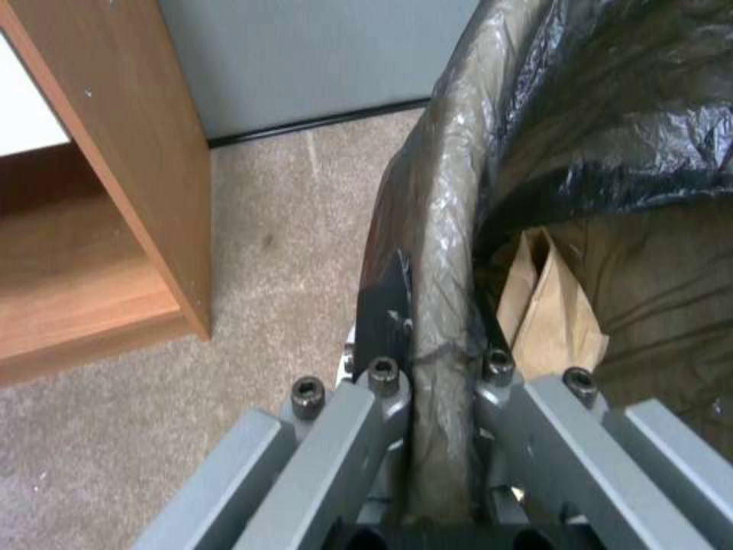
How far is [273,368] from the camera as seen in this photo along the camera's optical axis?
0.518m

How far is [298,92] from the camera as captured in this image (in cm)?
68.7

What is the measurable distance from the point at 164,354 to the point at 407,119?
530 millimetres

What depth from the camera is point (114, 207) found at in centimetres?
56.1

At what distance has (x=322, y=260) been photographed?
1.952 feet

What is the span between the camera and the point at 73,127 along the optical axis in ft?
0.993

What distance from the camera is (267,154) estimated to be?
2.308ft

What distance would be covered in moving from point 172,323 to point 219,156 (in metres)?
0.295

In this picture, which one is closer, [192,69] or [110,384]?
[110,384]

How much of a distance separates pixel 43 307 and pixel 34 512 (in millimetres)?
188

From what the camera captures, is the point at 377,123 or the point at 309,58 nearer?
the point at 309,58

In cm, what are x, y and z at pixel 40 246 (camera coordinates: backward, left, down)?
(-53.1, 46.4, -3.8)

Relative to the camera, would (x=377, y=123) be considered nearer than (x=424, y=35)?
No

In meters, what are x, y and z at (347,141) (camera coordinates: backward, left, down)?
(-0.716, 0.035, -0.199)

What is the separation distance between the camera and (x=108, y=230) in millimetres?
542

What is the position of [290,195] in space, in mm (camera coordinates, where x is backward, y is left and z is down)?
(-657, 131, -112)

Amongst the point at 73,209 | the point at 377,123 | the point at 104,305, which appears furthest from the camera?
the point at 377,123

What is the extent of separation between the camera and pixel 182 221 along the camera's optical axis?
0.508 meters

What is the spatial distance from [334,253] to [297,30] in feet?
0.934

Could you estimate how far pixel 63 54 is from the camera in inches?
11.52

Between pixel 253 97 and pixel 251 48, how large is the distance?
0.070m

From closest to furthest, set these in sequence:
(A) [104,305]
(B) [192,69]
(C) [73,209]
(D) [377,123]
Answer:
1. (A) [104,305]
2. (C) [73,209]
3. (B) [192,69]
4. (D) [377,123]

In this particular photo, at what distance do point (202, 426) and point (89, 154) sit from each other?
10.94 inches
